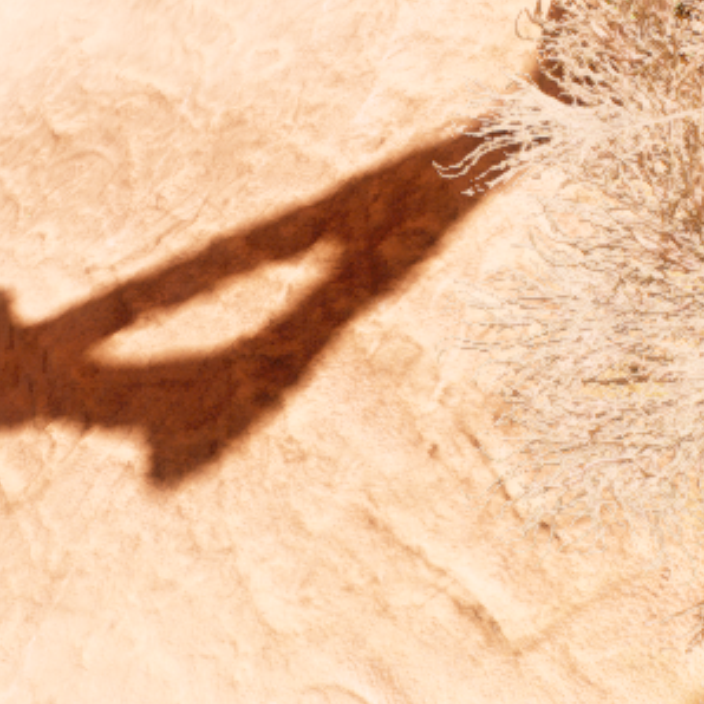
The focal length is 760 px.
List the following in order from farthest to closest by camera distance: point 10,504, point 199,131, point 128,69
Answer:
point 128,69 → point 199,131 → point 10,504

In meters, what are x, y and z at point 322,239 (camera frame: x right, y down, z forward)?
(-0.09, -0.30, 2.01)

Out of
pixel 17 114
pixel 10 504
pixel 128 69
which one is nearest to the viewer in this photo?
pixel 10 504

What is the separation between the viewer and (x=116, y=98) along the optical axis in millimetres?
2668

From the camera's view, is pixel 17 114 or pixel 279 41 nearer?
pixel 279 41

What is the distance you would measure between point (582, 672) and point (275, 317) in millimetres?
1075

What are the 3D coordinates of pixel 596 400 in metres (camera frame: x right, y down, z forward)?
(0.40, 0.08, 1.30)

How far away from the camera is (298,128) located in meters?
2.23

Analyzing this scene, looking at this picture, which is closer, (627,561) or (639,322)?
(639,322)

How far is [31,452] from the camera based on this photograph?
214 centimetres

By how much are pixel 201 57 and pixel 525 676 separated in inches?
84.1

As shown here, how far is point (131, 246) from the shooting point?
2.31 metres

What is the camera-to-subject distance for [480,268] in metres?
1.80

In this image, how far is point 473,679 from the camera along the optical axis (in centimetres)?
145

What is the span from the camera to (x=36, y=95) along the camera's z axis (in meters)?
2.92

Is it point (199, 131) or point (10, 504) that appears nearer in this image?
point (10, 504)

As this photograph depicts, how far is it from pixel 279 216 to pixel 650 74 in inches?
39.9

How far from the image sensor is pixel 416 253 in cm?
188

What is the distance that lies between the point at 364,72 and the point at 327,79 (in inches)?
5.1

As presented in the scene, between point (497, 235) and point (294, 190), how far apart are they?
0.63 m

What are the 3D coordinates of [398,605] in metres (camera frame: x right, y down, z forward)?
(0.09, 0.51, 1.55)

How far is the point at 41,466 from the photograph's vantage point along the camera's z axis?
2.10 m

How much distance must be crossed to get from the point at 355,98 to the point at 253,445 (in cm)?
106
